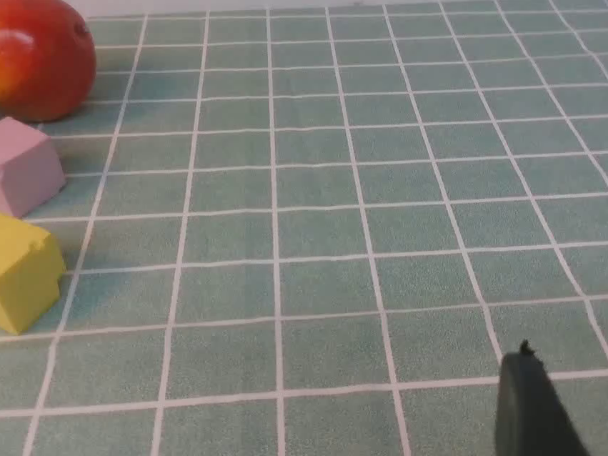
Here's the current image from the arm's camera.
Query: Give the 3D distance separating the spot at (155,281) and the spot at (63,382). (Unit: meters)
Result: 0.063m
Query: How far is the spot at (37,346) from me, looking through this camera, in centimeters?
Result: 28.8cm
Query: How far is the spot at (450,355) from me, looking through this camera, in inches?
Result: 10.9in
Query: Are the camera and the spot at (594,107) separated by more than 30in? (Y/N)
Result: N
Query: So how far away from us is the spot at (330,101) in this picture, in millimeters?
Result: 440mm
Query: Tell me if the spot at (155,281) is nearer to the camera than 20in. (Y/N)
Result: Y
